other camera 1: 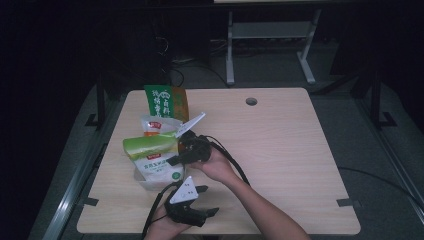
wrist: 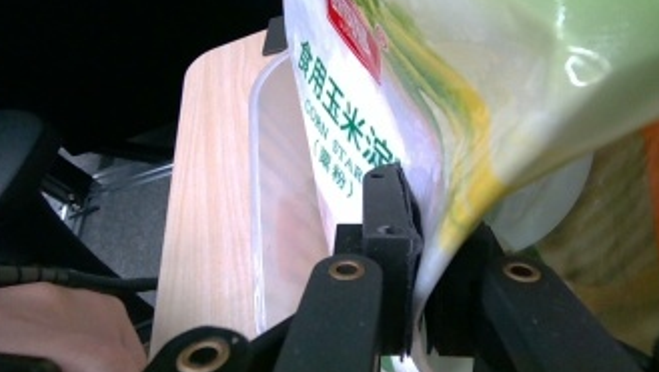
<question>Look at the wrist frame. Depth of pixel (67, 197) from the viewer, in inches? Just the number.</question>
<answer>51.7</answer>
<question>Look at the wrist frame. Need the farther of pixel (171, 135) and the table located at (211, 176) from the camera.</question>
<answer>pixel (171, 135)</answer>
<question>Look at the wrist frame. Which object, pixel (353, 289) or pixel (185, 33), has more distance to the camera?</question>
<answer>pixel (185, 33)</answer>
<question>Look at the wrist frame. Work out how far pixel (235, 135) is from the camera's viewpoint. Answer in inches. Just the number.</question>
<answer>12.4</answer>
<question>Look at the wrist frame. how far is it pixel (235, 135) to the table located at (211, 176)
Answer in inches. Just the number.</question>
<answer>1.4</answer>
